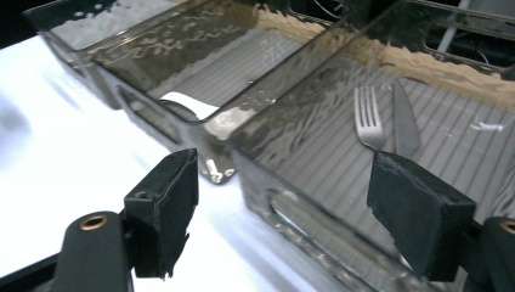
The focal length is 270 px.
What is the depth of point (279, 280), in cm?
17.6
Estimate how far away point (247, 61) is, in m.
0.351
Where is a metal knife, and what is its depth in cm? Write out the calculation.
Position in the image: (405, 122)
Edge pixels: (393, 119), (414, 118)
Span in the image = sqrt((414 - 393)^2 + (119 - 118)^2) = 21 px
True span ≈ 2.0 cm
Depth = focal length * true span / span in the image = 270 * 2.0 / 21 = 25.7 cm
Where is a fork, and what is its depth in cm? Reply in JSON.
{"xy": [369, 125], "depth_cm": 25.4}
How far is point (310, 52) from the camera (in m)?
0.234
